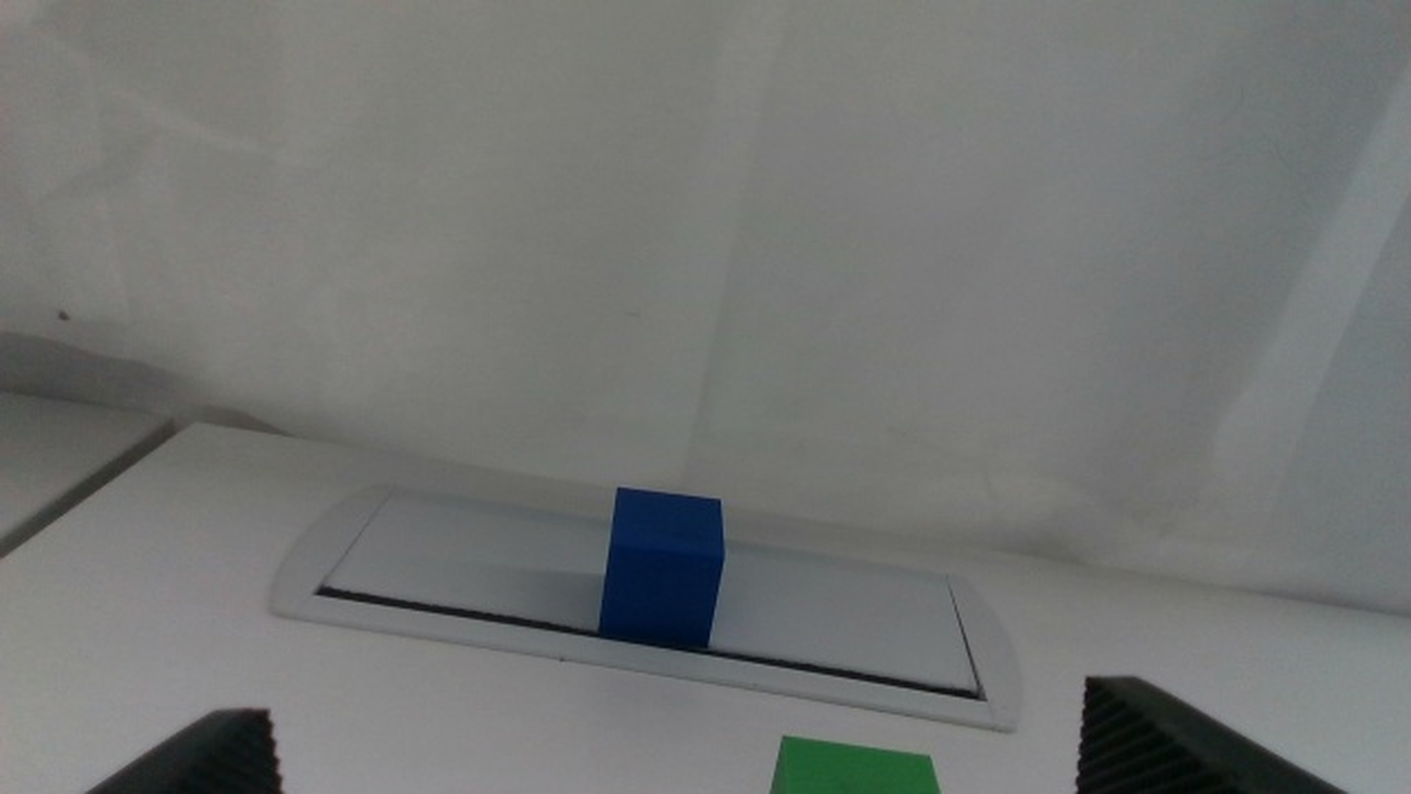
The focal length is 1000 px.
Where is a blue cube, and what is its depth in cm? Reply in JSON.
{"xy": [660, 561], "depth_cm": 40.6}
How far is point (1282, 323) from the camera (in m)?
0.507
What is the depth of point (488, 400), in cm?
55.1
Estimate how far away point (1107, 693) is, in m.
0.104
